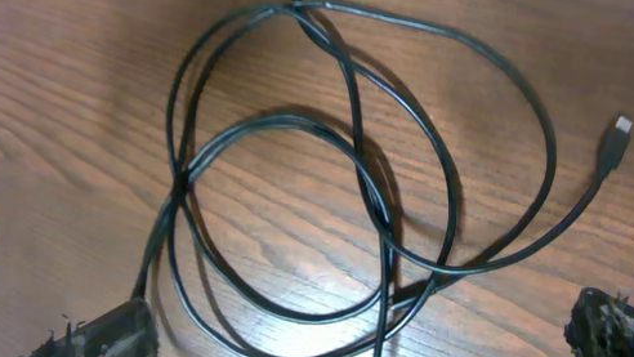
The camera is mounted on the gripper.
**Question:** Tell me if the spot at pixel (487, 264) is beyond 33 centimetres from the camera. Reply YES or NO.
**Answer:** NO

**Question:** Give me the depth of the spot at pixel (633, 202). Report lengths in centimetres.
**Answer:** Roughly 20.5 centimetres from the viewpoint.

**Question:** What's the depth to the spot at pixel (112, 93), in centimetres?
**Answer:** Close to 32.5 centimetres.

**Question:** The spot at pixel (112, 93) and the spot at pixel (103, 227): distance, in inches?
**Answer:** 3.9 inches

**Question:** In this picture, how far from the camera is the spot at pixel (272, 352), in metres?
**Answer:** Looks like 0.266 metres.

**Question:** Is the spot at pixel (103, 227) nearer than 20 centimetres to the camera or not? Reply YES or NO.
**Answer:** NO

